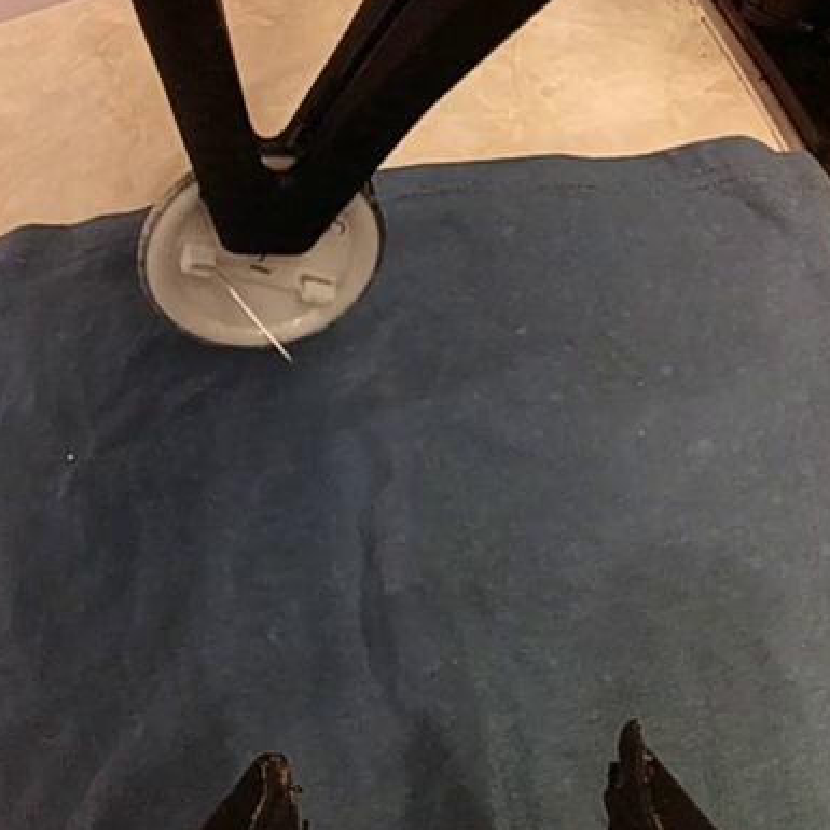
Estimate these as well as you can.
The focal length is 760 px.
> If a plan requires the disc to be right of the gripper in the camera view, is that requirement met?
no
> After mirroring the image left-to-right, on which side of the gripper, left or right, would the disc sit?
right
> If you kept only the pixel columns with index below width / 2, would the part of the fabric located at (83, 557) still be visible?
yes
